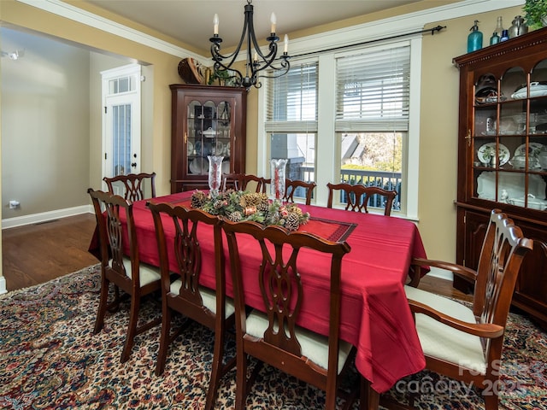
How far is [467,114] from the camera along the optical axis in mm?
2604

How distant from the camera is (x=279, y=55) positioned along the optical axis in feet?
12.2

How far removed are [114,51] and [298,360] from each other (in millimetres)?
3710

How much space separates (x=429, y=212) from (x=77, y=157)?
5822 mm

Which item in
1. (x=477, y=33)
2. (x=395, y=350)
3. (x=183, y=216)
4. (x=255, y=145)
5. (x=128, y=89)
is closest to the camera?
(x=395, y=350)

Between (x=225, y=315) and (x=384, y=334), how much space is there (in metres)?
0.76

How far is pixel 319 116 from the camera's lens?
3.49m

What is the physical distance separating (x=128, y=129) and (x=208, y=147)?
1.77m

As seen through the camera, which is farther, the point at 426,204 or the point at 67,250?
the point at 67,250

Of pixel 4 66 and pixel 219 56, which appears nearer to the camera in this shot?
pixel 219 56

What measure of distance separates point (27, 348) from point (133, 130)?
3.62m

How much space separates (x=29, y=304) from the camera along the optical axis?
2.43 metres

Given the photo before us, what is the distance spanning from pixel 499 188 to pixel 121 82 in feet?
17.7

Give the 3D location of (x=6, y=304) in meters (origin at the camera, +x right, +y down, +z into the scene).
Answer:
(-2.21, 0.82, 2.42)

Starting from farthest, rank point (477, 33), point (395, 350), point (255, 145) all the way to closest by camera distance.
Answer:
1. point (255, 145)
2. point (477, 33)
3. point (395, 350)

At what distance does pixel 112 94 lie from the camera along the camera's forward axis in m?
5.02

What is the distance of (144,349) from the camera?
6.18 ft

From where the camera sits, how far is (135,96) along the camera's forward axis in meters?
4.64

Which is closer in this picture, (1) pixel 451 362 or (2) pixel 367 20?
(1) pixel 451 362

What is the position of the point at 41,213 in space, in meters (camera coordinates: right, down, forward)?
(-3.95, 0.15, 4.99)

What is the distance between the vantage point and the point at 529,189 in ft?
7.38

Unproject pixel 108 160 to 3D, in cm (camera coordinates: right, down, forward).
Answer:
(-297, -81, 527)

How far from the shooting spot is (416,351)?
1093 mm
